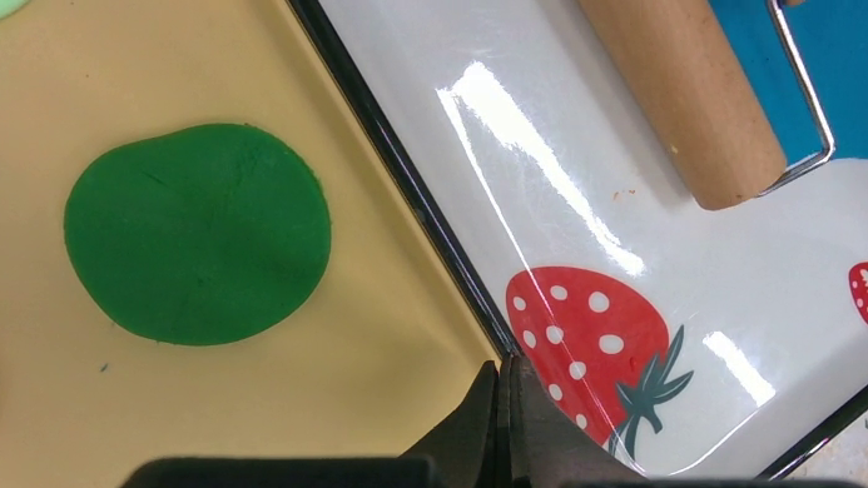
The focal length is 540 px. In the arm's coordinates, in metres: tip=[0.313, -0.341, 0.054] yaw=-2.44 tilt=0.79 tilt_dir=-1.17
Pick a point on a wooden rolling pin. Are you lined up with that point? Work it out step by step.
Wooden rolling pin: pixel (664, 38)
Going straight down, the gripper lands at: (483, 349)
Gap right in the image ≈ 0.045 m
Gap up in the image ≈ 0.092 m
Image right, in the arm's axes = (cos(yaw), sin(yaw)) = (cos(-2.44), sin(-2.44)) = (-0.764, -0.645)
Image up, in the arm's axes = (-sin(yaw), cos(yaw)) = (0.645, -0.764)
Move = gap right × image right + gap up × image up = 0.045 × (-0.764, -0.645) + 0.092 × (0.645, -0.764) = (0.025, -0.099) m
Goal = tip + move = (0.313, -0.341) + (0.025, -0.099) = (0.338, -0.440) m
Distance to move = √(0.025² + (-0.099)²) = 0.102 m
Lined up (within 0.02 m)? 0.102 ≥ 0.02, so no
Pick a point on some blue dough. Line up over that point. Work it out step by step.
Blue dough: pixel (837, 28)
Going straight down, the gripper lands at: (483, 349)
Gap right in the image ≈ 0.135 m
Gap up in the image ≈ 0.115 m
Image right, in the arm's axes = (cos(yaw), sin(yaw)) = (cos(-2.44), sin(-2.44)) = (-0.764, -0.645)
Image up, in the arm's axes = (-sin(yaw), cos(yaw)) = (0.645, -0.764)
Move = gap right × image right + gap up × image up = 0.135 × (-0.764, -0.645) + 0.115 × (0.645, -0.764) = (-0.029, -0.175) m
Goal = tip + move = (0.313, -0.341) + (-0.029, -0.175) = (0.284, -0.516) m
Distance to move = √((-0.029)² + (-0.175)²) = 0.177 m
Already lined up (within 0.02 m)? 0.177 ≥ 0.02, so no
